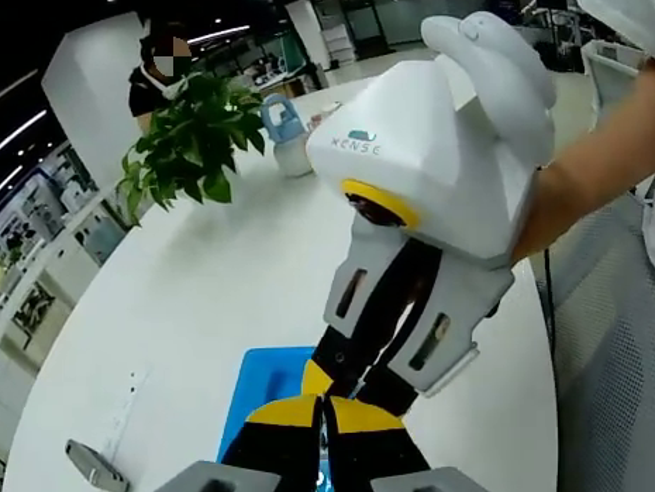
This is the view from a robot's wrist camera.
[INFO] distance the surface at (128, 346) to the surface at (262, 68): 5.190 m
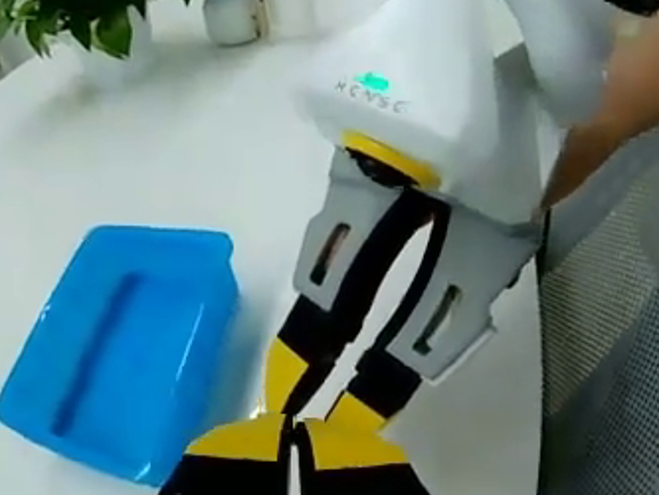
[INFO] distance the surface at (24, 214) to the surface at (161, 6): 0.832 m
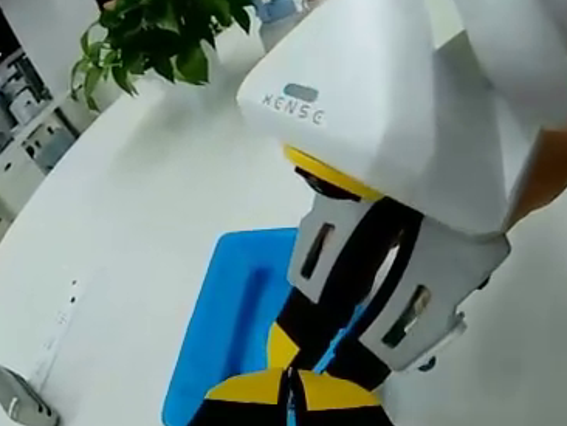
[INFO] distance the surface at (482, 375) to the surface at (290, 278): 0.159 m
